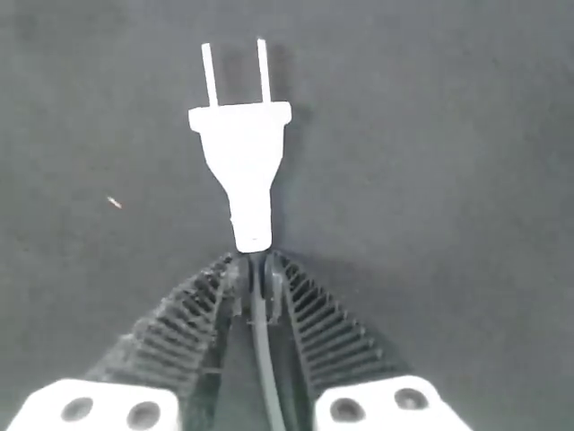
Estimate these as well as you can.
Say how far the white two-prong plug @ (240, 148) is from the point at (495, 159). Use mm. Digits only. 76
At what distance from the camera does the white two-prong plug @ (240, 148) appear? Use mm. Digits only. 113
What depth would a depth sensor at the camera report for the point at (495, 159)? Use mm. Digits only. 123
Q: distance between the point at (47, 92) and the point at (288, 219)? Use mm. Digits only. 75
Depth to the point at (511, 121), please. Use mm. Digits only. 120
